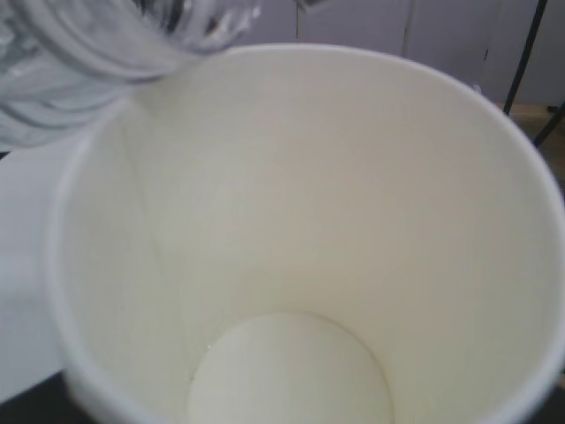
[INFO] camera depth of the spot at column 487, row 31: 1.7 m.
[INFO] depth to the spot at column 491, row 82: 1.8 m.
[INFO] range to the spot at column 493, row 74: 1.8 m.
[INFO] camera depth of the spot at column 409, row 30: 1.7 m.
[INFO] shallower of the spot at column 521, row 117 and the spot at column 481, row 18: The spot at column 481, row 18.
